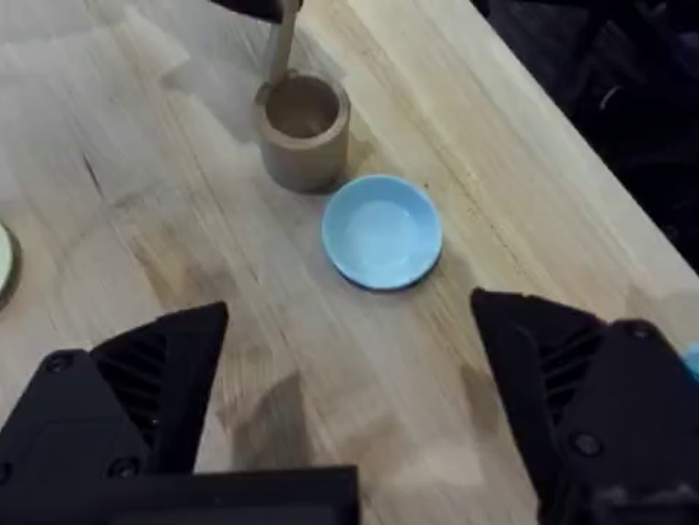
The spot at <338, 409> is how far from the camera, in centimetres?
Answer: 32.2
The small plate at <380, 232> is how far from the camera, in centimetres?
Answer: 35.4
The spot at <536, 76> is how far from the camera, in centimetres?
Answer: 145.9
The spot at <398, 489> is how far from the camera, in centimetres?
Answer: 31.1
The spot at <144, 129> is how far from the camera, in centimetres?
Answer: 37.2
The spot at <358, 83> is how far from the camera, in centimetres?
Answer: 39.3
